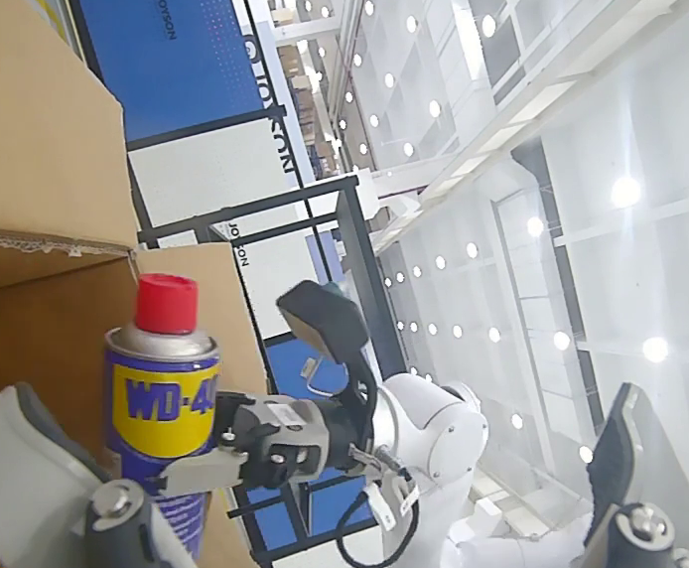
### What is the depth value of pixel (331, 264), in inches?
about 127 in

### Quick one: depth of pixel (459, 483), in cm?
about 41 cm

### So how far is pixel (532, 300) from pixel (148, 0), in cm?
about 551 cm

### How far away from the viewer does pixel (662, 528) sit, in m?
about 0.07 m

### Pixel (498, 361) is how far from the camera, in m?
about 7.37 m

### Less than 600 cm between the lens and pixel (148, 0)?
yes

